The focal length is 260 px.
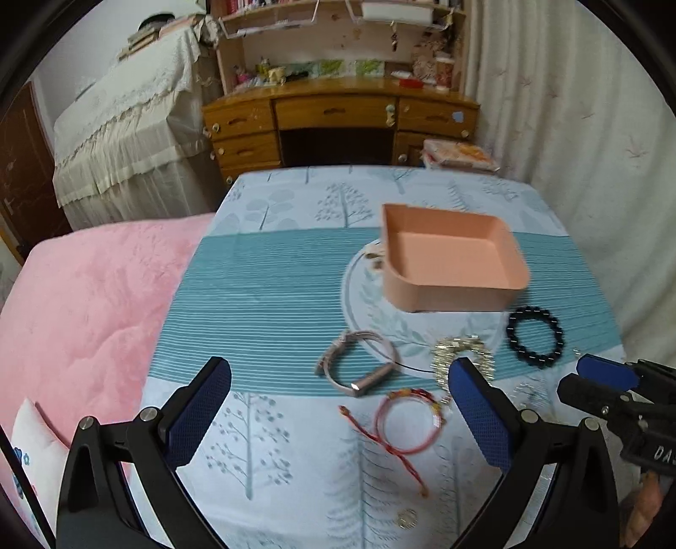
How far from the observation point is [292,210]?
15.61 inches

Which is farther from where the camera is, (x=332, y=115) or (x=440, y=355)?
(x=332, y=115)

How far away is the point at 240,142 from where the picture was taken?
989mm

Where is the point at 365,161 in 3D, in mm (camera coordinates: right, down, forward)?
(157, -685, 1305)

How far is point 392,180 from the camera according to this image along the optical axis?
1.453 feet

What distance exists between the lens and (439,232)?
0.340 meters

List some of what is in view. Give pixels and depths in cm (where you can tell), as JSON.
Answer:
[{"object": "watch", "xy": [359, 363], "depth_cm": 24.5}, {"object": "red cord bracelet", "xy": [408, 422]}, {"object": "tray", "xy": [452, 258], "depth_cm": 31.9}]

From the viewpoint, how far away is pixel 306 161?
50.03 inches

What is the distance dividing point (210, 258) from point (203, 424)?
312mm

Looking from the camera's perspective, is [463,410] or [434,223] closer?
[463,410]

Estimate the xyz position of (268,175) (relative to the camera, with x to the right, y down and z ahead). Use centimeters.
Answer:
(-13.8, -22.5, 47.9)

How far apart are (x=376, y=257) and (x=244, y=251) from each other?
18.4 cm

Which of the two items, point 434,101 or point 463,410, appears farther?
point 434,101

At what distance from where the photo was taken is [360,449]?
7.65 inches

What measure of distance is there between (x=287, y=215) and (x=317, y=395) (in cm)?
27.5

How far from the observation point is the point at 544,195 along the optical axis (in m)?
0.521

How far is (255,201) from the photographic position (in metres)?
0.422

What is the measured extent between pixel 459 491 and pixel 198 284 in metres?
0.385
